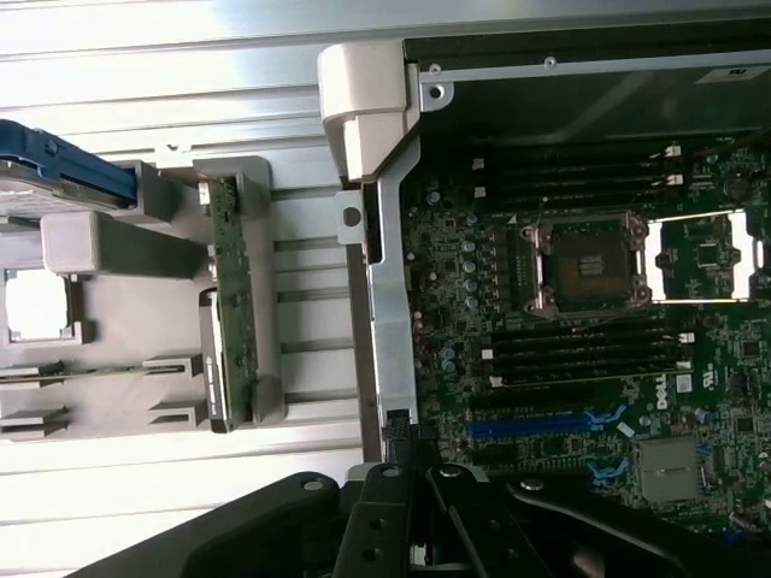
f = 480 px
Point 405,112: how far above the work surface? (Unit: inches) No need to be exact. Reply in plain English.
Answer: Its height is 7in.
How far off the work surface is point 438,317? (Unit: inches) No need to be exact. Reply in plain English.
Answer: Its height is 1in.
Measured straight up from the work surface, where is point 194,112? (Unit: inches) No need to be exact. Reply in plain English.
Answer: Its height is 0in.
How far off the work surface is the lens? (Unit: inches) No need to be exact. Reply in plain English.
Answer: The camera is at 15in.
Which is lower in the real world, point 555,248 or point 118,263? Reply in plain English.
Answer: Point 555,248 is lower.
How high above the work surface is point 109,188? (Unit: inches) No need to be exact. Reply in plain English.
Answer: It's 3in up.
